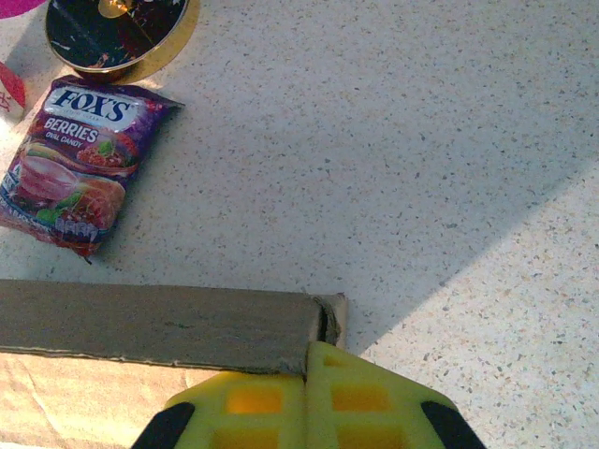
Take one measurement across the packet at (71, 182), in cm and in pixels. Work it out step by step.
Real size ≈ 15.0 cm
Edge pixels: (41, 240), (121, 86)
Size in pixels = sqrt((121 - 41)^2 + (240 - 86)^2) = 174 px
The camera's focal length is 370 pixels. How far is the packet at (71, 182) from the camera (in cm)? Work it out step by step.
Depth = focal length * real size / size in pixels = 370 * 15.0 / 174 = 31.9 cm
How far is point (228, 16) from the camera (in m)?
0.35
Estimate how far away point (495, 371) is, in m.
0.24
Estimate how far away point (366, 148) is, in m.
0.30
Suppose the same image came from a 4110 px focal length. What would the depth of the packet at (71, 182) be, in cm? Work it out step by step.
Depth = focal length * real size / size in pixels = 4110 * 15.0 / 174 = 354.3 cm
